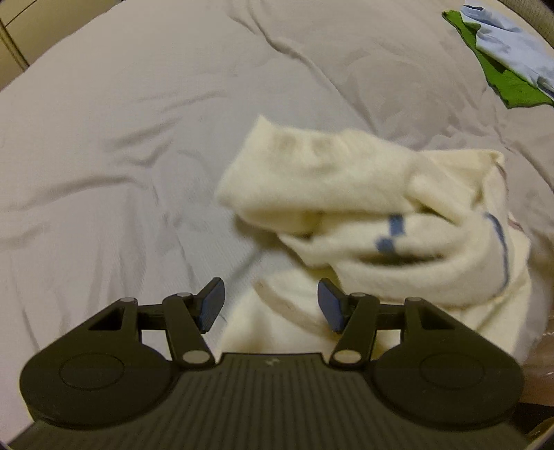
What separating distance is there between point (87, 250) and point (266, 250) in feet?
0.84

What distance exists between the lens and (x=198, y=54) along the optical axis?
0.41 meters

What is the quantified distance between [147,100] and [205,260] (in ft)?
1.01

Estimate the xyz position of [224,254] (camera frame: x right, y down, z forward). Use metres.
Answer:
(-0.061, 0.035, 0.305)

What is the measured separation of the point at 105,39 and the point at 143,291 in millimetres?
726

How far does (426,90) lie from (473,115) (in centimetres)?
13.0

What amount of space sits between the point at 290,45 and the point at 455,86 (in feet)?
1.18

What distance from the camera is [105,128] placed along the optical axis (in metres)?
0.36

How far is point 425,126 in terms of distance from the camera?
0.36 meters

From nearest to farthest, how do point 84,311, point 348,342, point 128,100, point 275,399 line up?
point 275,399
point 348,342
point 84,311
point 128,100

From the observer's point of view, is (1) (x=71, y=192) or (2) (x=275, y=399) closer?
(2) (x=275, y=399)

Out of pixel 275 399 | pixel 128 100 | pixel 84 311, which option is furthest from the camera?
pixel 128 100

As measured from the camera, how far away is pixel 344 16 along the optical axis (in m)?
0.42

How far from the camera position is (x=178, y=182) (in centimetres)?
33.5

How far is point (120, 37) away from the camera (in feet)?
1.52

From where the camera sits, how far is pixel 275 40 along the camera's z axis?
41.3 cm

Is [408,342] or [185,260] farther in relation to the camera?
[185,260]

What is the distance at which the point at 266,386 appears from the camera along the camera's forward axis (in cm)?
5.3

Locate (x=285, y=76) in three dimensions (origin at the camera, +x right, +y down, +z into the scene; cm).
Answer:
(1.8, -25.8, 39.7)

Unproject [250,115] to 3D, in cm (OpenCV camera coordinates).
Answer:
(-3.9, -16.9, 37.0)

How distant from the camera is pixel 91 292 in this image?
27.7 cm

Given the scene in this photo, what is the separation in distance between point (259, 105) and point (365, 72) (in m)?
0.21

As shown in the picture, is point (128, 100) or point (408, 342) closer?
point (408, 342)
